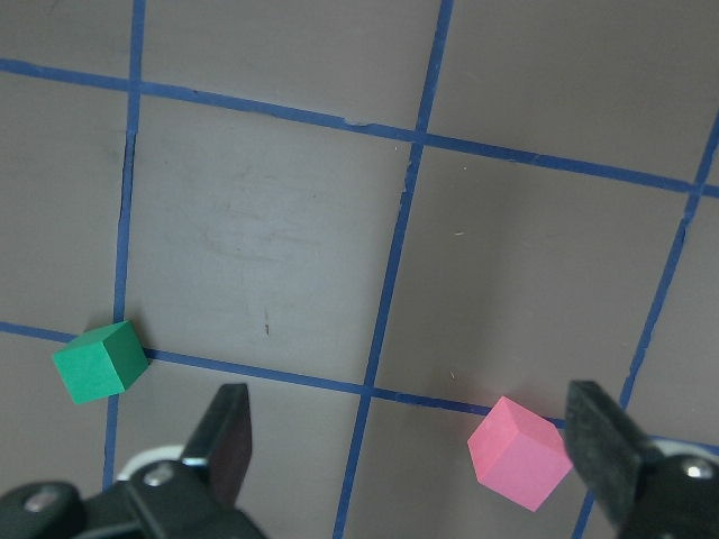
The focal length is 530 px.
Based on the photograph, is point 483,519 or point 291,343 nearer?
point 291,343

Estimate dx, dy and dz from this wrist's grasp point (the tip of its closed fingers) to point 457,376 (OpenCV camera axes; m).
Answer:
(0.072, 0.062, 0.330)

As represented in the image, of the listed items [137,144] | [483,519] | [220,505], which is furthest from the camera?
[483,519]

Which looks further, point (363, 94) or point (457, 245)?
point (457, 245)

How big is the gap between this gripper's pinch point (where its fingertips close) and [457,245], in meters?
0.311

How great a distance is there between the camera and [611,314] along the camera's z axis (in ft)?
1.543

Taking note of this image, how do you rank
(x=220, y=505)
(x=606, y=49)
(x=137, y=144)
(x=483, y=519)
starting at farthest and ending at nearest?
(x=483, y=519) → (x=137, y=144) → (x=606, y=49) → (x=220, y=505)

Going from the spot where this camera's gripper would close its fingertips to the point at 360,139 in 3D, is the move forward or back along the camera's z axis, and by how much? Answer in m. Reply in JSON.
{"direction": "forward", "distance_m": 0.278}

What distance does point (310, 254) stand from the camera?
463mm

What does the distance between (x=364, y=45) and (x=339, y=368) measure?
0.282 meters

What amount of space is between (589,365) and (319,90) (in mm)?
342

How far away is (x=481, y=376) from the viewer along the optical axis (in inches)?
19.24

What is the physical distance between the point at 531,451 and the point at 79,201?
442mm

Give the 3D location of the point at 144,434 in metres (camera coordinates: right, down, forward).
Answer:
(-0.219, 0.162, 0.513)

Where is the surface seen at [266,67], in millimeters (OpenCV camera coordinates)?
(-82, -162, 425)

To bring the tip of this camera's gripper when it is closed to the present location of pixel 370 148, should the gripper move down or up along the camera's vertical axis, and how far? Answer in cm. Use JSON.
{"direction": "up", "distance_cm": 13.8}

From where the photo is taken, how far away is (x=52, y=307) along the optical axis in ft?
1.580

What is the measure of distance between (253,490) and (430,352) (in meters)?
0.230

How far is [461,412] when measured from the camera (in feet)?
1.636

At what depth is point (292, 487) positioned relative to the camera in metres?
0.525

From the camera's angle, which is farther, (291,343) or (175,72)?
(291,343)

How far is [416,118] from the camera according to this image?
16.99 inches

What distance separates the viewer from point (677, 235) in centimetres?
45.0

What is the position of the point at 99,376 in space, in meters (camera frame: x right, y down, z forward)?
(-0.226, 0.091, 0.441)

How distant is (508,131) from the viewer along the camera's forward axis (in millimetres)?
433

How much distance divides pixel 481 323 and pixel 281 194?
212 millimetres

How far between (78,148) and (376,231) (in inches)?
10.36
